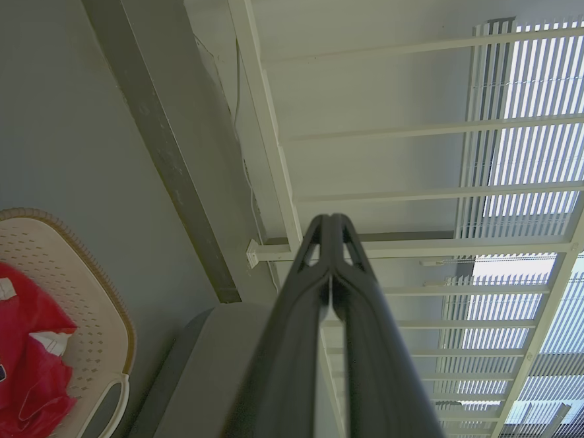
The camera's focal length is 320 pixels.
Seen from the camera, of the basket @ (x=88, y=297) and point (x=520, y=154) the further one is point (x=520, y=154).
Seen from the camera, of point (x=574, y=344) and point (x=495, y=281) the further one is point (x=574, y=344).
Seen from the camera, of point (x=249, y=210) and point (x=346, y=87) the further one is point (x=249, y=210).
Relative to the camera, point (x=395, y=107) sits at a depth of 945mm.
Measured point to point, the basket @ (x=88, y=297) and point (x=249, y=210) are 654mm apart.
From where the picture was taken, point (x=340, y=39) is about 826mm away.
